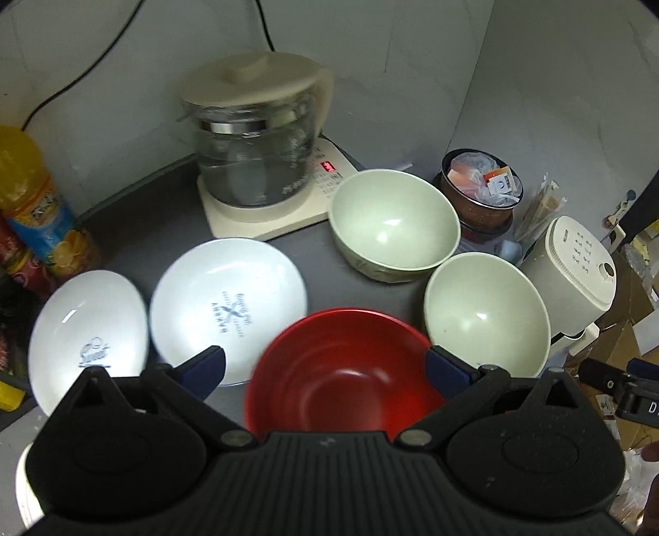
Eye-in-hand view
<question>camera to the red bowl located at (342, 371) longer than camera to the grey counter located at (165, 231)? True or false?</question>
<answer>False.</answer>
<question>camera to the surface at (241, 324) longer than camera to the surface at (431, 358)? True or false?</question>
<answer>True.</answer>
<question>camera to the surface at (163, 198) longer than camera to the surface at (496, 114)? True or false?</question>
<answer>False.</answer>
